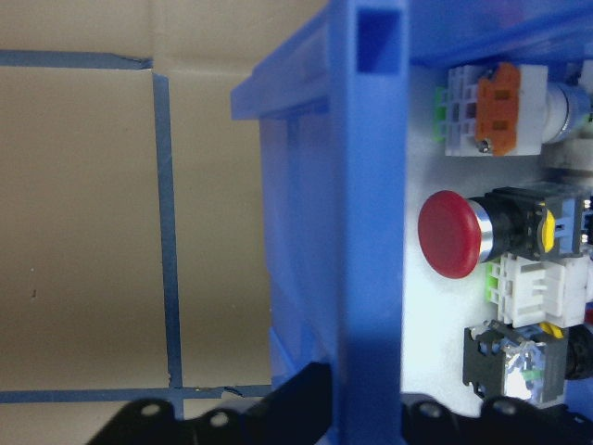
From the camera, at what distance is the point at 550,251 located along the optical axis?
0.22m

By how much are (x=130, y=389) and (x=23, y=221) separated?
0.14 meters

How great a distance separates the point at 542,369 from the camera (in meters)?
0.24

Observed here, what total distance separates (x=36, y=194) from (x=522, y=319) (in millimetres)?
320

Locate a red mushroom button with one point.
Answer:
(450, 234)

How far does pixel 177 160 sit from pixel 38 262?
0.402 feet

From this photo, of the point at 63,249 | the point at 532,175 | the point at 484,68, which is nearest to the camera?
the point at 484,68

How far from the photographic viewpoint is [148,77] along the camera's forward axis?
0.929 feet

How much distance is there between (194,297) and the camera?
0.31m

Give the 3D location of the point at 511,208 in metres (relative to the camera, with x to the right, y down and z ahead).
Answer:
(0.112, -0.007, 0.227)

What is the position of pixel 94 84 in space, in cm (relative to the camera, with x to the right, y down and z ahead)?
(-13.6, -9.0, 28.1)

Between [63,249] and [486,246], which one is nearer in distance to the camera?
[486,246]

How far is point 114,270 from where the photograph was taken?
305 millimetres

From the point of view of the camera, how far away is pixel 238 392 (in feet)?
1.08

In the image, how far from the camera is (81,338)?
12.33 inches

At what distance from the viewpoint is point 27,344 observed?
1.021 feet

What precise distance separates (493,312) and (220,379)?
20.1 cm
